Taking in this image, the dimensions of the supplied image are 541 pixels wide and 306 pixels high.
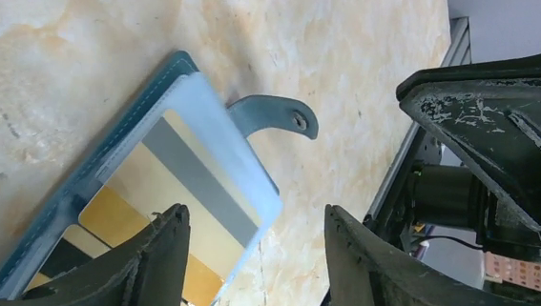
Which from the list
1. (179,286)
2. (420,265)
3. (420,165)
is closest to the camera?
(420,265)

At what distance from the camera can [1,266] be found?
127mm

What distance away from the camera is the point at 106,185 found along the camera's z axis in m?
0.143

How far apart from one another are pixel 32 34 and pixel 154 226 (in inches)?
2.96

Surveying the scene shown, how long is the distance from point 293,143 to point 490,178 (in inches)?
4.92

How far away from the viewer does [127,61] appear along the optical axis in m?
0.161

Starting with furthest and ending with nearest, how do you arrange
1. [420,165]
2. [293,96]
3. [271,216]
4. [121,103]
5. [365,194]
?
1. [420,165]
2. [365,194]
3. [293,96]
4. [271,216]
5. [121,103]

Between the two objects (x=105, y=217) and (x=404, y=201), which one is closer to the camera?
(x=105, y=217)

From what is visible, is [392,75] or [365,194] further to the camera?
[392,75]

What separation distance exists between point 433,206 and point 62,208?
0.351 m

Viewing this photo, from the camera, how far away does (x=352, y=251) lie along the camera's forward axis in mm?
107

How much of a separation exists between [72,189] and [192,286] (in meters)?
0.071

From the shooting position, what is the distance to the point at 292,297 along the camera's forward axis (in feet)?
0.899

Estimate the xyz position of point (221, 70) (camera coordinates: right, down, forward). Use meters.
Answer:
(-0.024, -0.041, 0.204)

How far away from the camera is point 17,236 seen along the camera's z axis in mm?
131

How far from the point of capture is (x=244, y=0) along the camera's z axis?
0.214 metres

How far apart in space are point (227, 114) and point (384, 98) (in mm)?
231

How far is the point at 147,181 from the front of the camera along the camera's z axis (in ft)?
0.512

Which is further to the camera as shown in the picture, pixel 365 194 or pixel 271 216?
pixel 365 194

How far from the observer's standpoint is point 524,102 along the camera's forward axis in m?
0.142

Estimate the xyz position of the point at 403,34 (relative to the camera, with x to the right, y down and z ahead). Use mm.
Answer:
(128, -114, 405)

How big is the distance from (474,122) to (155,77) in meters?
0.125

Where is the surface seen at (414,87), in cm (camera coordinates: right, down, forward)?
(5.1, -2.3, 14.9)
